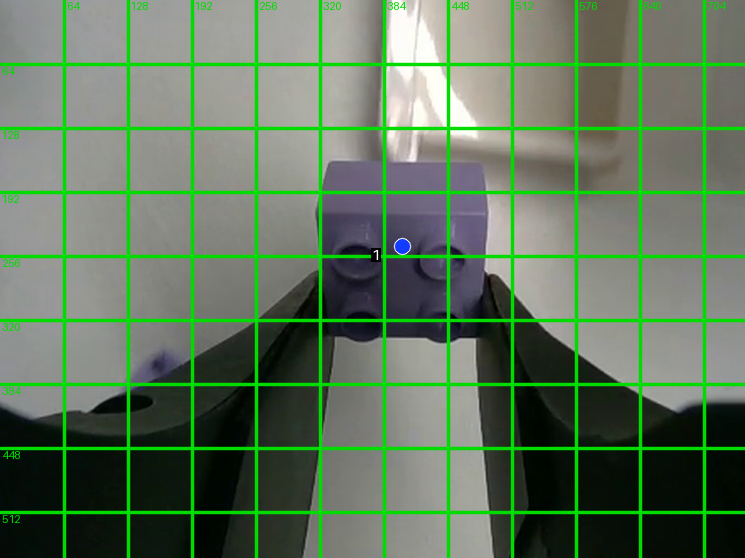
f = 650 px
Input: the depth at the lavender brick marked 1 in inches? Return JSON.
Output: {"value_in": 4.7}
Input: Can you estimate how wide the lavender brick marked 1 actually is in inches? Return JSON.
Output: {"value_in": 1.2}
